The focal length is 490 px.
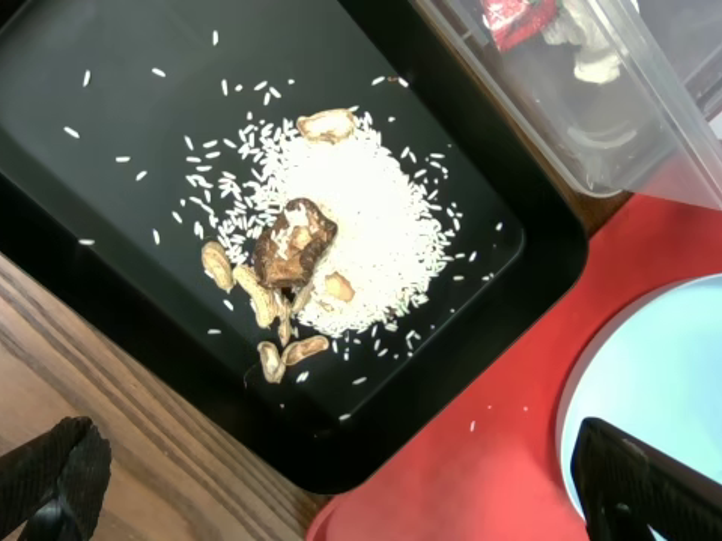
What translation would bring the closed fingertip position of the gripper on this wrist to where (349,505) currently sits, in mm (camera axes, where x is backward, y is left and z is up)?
(-194, 2, -106)

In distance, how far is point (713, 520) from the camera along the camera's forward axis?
6.2cm

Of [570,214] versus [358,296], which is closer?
[570,214]

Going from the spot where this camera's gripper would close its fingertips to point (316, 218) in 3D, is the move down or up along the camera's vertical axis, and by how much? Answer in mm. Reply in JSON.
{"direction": "up", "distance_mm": 58}

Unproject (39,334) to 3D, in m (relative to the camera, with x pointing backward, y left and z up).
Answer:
(-0.234, 0.159, -0.032)

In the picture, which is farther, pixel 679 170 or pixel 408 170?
pixel 408 170

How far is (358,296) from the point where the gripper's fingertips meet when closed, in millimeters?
161

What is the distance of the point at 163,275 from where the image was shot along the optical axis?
0.236 meters

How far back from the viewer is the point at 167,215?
0.754 ft

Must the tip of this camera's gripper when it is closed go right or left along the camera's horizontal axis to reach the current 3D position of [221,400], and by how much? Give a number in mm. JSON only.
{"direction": "left", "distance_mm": 64}

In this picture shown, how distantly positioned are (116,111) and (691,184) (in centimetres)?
24.2

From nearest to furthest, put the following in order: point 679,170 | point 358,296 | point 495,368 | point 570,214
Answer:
point 679,170 < point 570,214 < point 358,296 < point 495,368

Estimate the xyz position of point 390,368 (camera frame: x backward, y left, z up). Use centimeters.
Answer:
(-27.3, -1.6, -5.5)

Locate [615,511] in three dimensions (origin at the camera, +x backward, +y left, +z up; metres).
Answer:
(-0.083, -0.043, -0.041)

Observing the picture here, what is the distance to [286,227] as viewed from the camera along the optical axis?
0.226 m

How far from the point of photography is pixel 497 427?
29.5 centimetres

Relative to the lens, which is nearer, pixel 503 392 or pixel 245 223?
pixel 245 223

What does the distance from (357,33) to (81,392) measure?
0.740 ft

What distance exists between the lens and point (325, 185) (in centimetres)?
23.9

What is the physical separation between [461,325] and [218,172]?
150 millimetres

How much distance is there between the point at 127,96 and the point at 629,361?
309 mm

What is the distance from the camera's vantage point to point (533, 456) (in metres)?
0.306

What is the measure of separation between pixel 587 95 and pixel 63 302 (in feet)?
0.839

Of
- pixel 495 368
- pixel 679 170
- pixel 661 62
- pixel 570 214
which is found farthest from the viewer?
pixel 495 368

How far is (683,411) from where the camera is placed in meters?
0.317

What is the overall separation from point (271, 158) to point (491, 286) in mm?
135

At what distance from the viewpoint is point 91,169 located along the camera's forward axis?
0.219 meters
